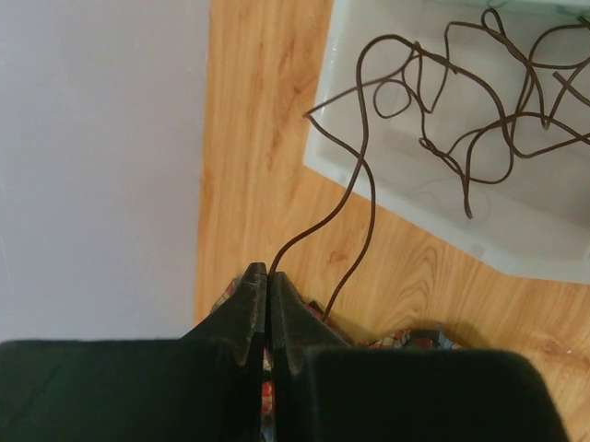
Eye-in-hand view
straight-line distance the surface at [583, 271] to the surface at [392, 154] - 13 centimetres
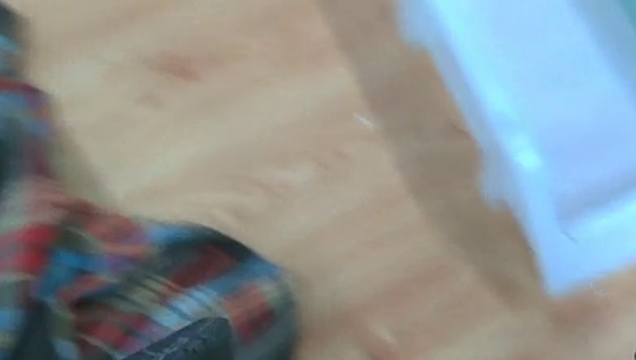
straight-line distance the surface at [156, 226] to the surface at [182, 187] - 4 centimetres
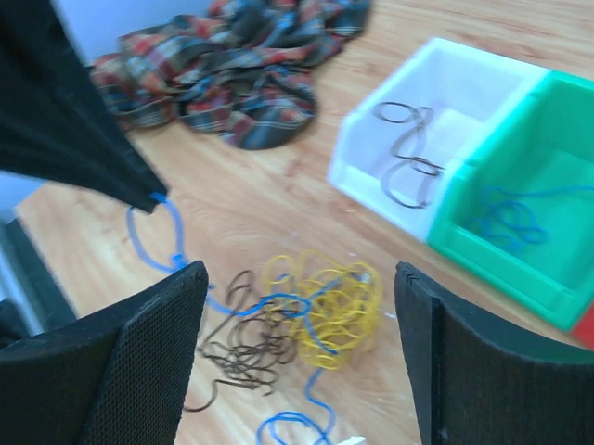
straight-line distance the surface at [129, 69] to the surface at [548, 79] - 48 centimetres
